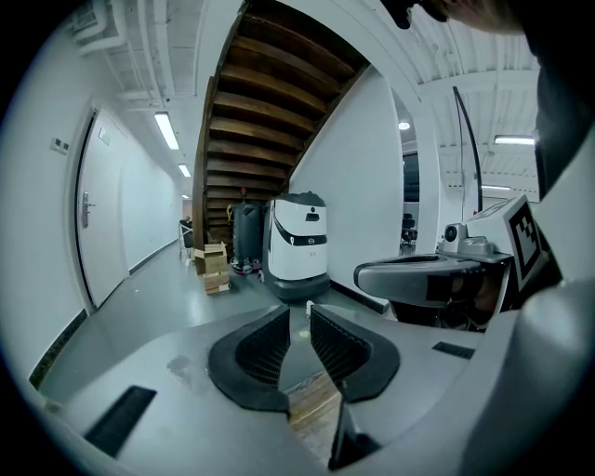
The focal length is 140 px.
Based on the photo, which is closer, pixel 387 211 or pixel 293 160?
pixel 387 211

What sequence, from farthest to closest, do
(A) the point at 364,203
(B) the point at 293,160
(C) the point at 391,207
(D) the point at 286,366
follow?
1. (B) the point at 293,160
2. (A) the point at 364,203
3. (C) the point at 391,207
4. (D) the point at 286,366

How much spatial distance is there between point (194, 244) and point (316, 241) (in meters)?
1.64

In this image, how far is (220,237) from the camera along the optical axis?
2.72m

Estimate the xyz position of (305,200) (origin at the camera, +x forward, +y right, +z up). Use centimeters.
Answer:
(126.8, 4.0, 35.0)

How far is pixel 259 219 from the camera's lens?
1.95 m

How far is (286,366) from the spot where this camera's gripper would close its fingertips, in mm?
863

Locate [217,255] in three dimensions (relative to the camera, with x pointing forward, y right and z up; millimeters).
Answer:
(1548, -1021, -208)

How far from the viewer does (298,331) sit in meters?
0.93

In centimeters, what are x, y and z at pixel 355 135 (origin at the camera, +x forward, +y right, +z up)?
(116.8, 54.7, 103.5)

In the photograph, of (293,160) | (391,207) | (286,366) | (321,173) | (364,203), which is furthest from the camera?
(293,160)

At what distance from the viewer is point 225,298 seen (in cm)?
126.0

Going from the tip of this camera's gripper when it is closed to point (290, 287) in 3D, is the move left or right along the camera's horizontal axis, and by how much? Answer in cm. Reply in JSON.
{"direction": "left", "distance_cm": 10.6}

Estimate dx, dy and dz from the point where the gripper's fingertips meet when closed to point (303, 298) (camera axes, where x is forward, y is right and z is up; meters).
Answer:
(1.200, 0.016, -0.545)

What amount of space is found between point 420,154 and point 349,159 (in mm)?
1004

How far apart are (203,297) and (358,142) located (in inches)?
87.01

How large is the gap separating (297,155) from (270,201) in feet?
2.78

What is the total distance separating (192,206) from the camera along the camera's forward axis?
62.23 inches

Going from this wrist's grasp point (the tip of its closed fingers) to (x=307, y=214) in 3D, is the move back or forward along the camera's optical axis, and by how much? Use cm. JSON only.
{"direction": "forward", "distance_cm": 117.4}

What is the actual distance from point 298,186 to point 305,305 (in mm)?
1596

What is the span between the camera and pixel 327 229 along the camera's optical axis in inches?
63.06

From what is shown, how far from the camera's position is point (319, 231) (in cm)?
138.5

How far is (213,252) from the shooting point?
60.98 inches

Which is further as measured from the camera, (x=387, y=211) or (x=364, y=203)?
(x=364, y=203)

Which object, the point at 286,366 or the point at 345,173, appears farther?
the point at 345,173

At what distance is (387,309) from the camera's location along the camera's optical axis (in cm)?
112.8

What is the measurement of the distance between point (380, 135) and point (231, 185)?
193.0cm
